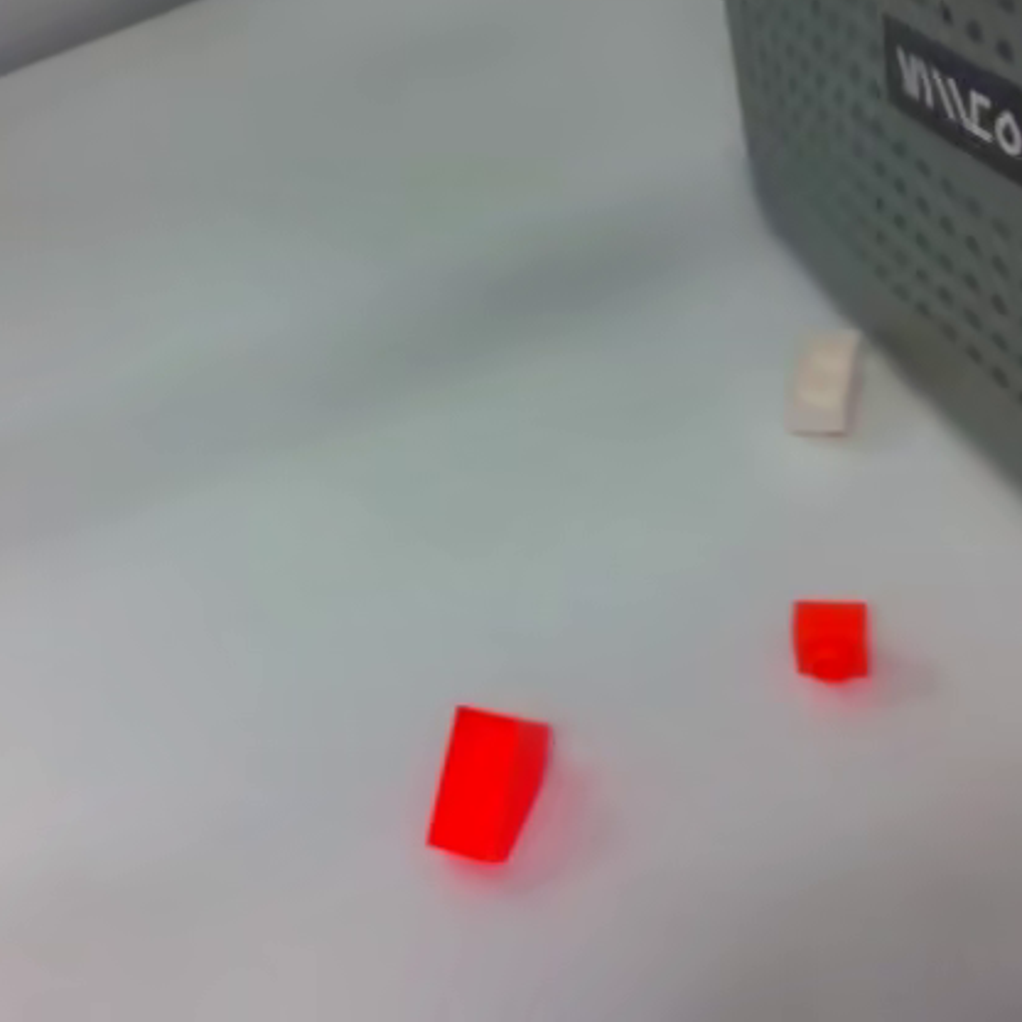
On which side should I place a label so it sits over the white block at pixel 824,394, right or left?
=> right
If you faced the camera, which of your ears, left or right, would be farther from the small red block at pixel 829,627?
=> right
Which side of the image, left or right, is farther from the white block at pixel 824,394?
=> left
